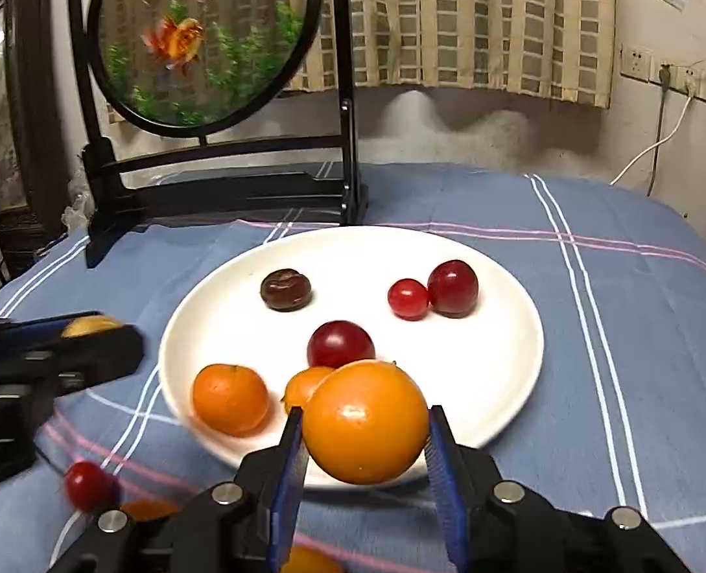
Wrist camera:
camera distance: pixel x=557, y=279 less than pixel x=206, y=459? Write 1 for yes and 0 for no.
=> 0
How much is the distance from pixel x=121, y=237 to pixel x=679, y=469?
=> Approx. 62.8 cm.
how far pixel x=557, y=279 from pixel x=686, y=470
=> Approx. 19.5 cm.
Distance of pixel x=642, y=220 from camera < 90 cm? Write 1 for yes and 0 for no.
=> 1
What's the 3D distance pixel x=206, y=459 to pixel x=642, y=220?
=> Approx. 51.0 cm.
